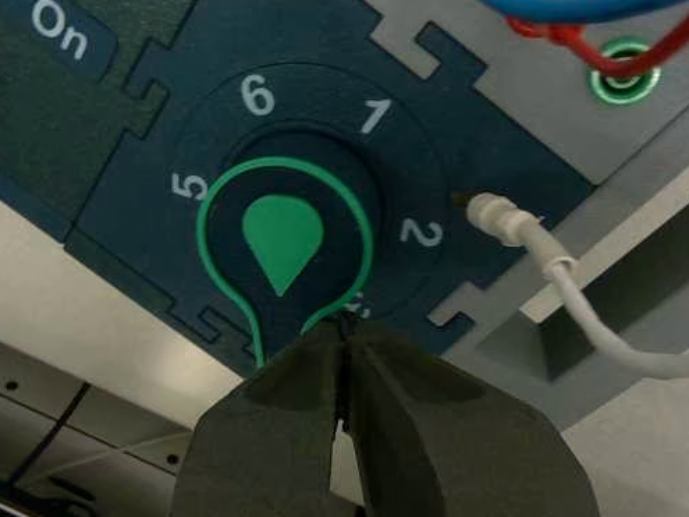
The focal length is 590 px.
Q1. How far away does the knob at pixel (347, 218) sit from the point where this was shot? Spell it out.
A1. Thirteen centimetres.

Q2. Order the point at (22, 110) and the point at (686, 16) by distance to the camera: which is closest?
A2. The point at (686, 16).

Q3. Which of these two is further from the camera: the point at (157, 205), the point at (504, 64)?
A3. The point at (157, 205).

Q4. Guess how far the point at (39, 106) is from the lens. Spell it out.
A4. Fifteen centimetres.

